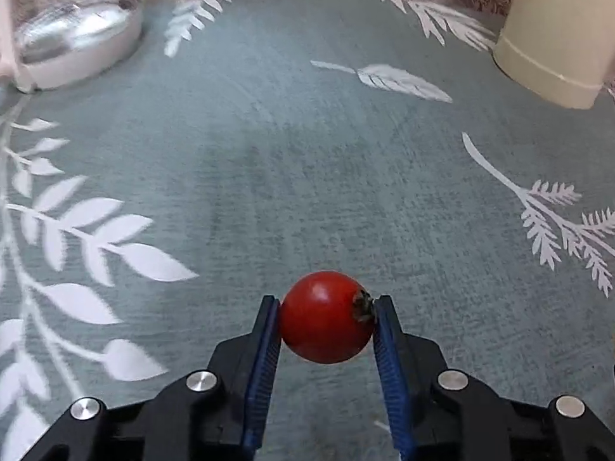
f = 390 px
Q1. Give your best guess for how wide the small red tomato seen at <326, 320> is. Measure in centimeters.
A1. approx. 2.8 cm

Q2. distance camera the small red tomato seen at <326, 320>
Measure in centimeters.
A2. approx. 11.0 cm

